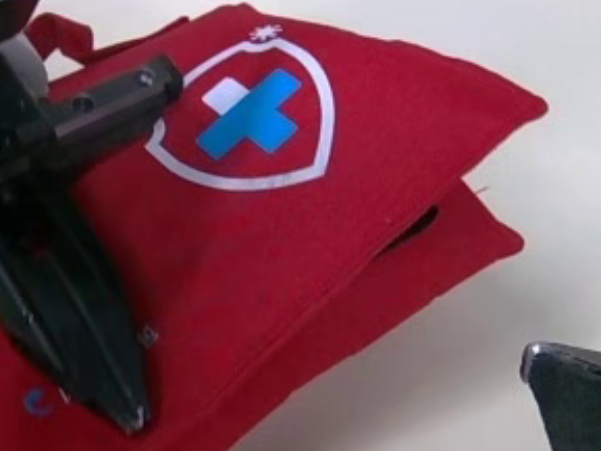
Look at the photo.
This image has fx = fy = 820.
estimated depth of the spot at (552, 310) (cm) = 29.5
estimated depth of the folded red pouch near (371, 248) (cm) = 22.1
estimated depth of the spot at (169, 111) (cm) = 26.3
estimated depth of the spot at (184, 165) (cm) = 24.8
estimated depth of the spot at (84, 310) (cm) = 20.0
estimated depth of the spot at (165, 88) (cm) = 23.2
